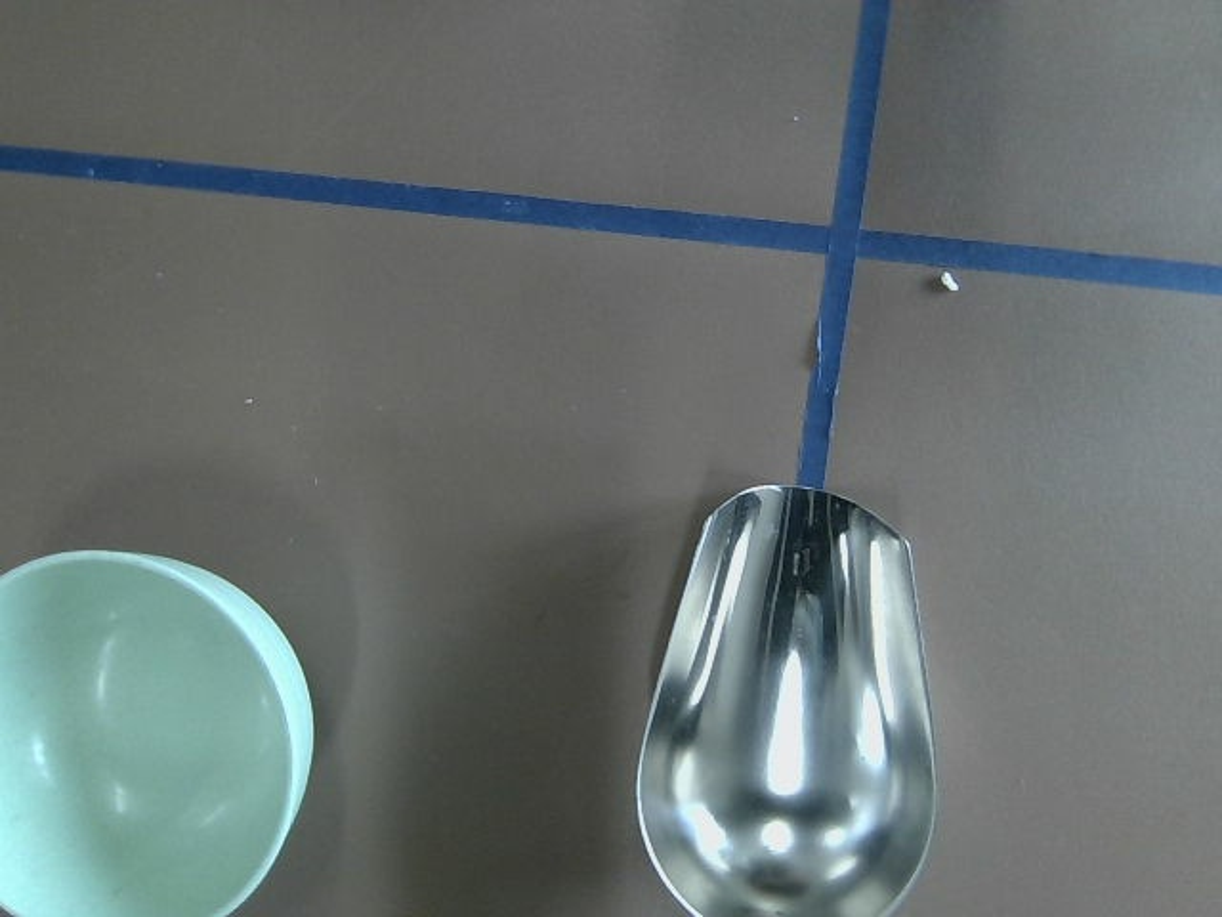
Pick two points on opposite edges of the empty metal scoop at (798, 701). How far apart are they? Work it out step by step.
True span: about 9.4 cm
Edges: (653, 701), (928, 701)
Span in pixels = 928 - 653 = 275 px
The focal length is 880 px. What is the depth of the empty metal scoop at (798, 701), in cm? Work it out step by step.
Depth = focal length * true span / span in pixels = 880 * 9.4 / 275 = 30.1 cm
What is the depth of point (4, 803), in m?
0.32
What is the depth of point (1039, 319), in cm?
31.1
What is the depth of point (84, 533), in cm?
35.0
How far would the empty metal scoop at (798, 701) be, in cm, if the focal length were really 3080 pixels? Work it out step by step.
Depth = focal length * true span / span in pixels = 3080 * 9.4 / 275 = 105.3 cm
